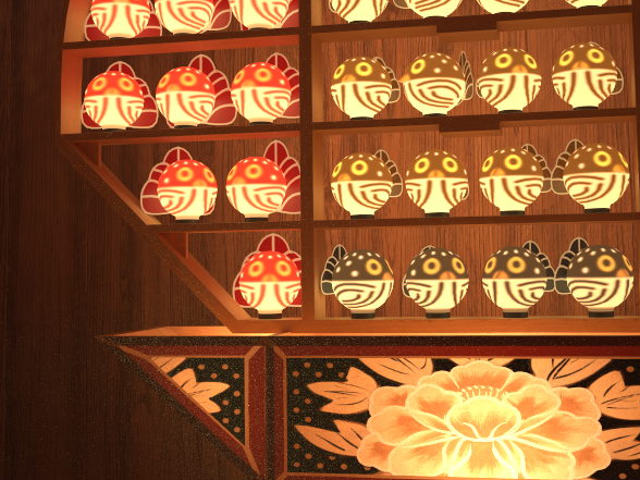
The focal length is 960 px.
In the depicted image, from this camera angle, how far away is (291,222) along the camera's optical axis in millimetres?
2157

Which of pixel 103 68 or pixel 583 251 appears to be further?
pixel 103 68

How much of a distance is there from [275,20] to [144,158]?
861mm

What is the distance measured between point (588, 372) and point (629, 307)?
77 centimetres

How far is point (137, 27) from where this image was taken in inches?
90.9

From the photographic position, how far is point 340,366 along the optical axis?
199 centimetres

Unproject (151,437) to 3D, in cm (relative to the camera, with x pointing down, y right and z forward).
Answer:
(58, -49, 289)

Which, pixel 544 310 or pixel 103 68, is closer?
pixel 544 310

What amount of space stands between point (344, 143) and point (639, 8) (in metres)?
1.02

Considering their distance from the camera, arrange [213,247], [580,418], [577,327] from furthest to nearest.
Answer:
[213,247]
[577,327]
[580,418]

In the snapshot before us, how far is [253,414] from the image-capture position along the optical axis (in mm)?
2034

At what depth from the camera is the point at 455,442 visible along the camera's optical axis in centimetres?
193

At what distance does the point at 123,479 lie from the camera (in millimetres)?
2913

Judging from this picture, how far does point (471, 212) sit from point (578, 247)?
0.59 meters

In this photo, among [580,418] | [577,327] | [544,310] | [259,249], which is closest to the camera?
[580,418]

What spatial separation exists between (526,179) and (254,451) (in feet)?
2.64

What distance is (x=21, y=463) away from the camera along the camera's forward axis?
9.82 ft

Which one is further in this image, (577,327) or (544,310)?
(544,310)

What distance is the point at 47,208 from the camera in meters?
3.00

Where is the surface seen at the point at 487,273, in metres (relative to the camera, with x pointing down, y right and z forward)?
(0.07, 0.36, 2.07)

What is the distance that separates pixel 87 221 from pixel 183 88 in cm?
90

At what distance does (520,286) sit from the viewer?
2022 millimetres

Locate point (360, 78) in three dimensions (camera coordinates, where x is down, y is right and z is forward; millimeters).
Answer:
(-357, 91, 2113)
